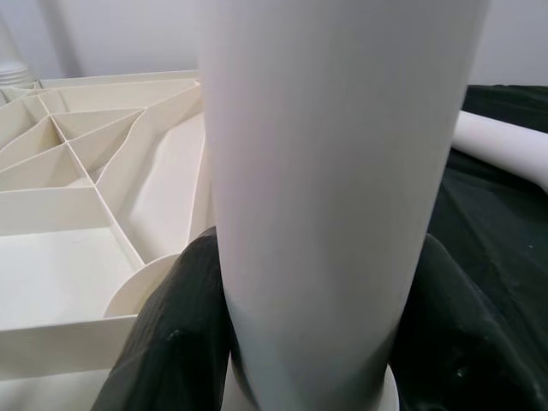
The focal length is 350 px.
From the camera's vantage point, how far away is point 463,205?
24.9cm

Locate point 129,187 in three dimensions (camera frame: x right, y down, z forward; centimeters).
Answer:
(-11.3, -1.2, 27.0)

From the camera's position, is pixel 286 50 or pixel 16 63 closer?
pixel 286 50

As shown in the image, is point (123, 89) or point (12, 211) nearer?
point (12, 211)

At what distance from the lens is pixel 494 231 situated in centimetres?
22.5

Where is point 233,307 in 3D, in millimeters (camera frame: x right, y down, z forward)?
(-7, 19, 61)

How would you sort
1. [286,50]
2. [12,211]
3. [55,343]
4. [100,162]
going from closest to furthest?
[286,50] < [55,343] < [12,211] < [100,162]

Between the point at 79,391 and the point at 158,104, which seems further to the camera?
the point at 158,104

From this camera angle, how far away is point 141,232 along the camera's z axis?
241 mm

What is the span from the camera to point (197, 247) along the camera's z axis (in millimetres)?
68

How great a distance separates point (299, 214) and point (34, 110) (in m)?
0.391

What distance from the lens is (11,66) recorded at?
1.172ft

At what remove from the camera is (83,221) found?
230 millimetres

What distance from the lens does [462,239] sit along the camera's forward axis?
22.3 cm

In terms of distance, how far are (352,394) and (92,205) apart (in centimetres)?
20.7

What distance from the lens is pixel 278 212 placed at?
52mm

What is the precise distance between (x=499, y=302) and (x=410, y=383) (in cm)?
14.8

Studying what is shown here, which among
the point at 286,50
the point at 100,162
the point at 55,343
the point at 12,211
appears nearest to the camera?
the point at 286,50

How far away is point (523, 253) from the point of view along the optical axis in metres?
0.206

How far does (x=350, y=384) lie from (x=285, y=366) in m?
0.013

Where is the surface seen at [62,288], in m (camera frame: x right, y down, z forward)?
(-0.123, 0.050, 0.200)

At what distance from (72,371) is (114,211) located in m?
0.121

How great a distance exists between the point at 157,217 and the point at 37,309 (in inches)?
3.60
